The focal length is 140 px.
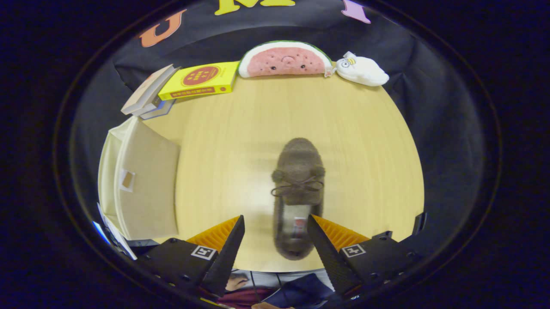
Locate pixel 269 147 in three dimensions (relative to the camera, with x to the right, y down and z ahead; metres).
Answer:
(-0.021, -0.021, 0.291)

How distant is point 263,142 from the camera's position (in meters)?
0.296

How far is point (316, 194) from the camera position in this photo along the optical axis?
180mm

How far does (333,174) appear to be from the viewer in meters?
0.269

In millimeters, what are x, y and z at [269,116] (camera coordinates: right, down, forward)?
(-24, -114, 325)

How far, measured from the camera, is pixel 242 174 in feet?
0.882

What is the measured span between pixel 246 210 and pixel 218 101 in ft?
1.127

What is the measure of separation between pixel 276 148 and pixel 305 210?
0.514 feet

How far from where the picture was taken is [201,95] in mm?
365

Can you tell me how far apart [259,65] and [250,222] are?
18.42 inches

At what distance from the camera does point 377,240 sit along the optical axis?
0.206 ft

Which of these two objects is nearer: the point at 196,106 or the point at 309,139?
the point at 309,139

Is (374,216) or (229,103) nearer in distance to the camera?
(374,216)

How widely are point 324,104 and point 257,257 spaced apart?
458mm

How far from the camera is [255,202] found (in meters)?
0.248

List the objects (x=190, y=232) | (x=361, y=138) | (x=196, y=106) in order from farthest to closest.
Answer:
(x=196, y=106)
(x=361, y=138)
(x=190, y=232)

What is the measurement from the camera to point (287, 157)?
0.712 ft
